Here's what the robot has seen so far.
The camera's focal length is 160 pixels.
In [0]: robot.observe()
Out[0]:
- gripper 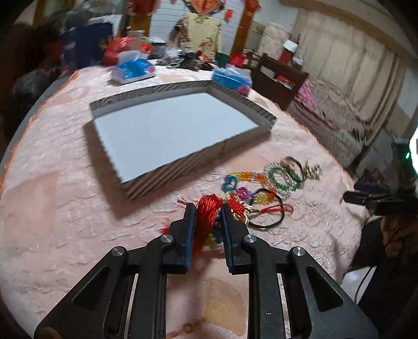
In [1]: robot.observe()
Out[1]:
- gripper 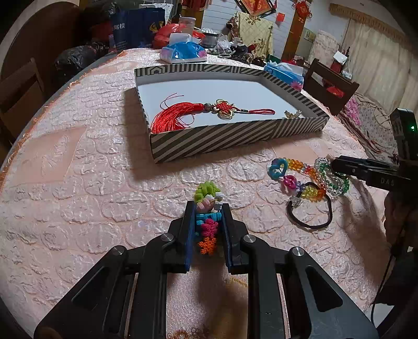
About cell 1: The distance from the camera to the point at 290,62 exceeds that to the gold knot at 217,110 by 223.2 centimeters.
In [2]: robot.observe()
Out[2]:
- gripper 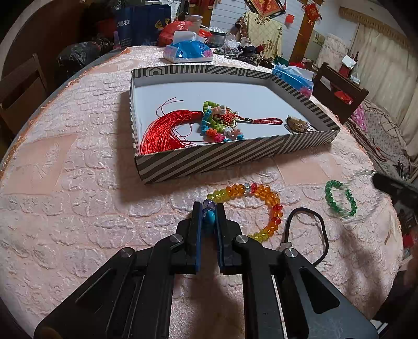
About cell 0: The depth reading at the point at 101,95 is 32.8 centimeters.
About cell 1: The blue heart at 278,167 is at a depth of 16.2 centimeters.
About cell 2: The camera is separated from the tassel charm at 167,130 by 17.2 centimeters.
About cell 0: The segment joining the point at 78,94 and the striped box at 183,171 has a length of 43.7 centimeters.
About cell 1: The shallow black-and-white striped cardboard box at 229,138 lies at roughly 16.5 centimeters from the camera.
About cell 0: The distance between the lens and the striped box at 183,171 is 20.0 centimeters.
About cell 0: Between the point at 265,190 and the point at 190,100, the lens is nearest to the point at 265,190.
